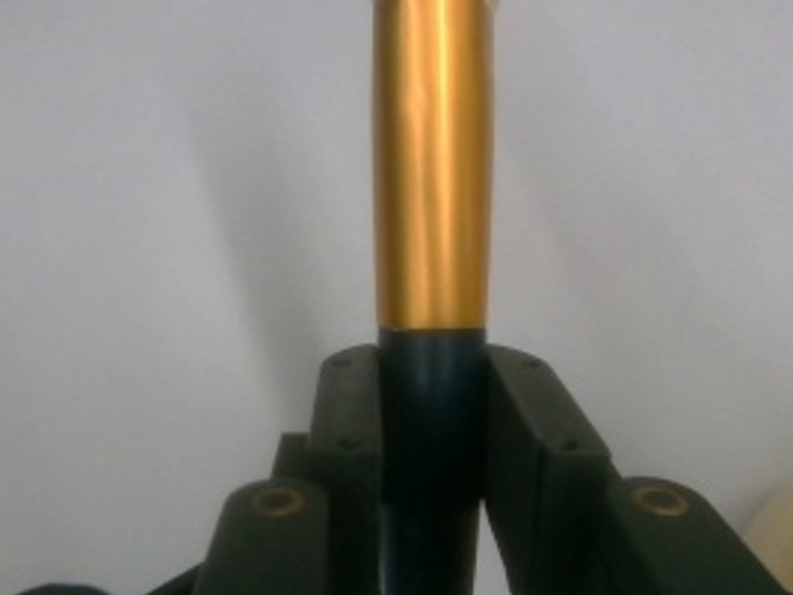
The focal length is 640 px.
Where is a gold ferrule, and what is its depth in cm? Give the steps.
Pixel: (433, 34)
Edge pixels: (377, 164), (489, 164)
Apparent size = 489 − 377 = 112 px
Actual size ≈ 1.4 cm
Depth = focal length × actual size / apparent size = 640 × 1.4 / 112 = 8.0 cm
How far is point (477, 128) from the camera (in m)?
0.079
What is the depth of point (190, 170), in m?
0.188
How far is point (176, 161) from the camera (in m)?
0.188
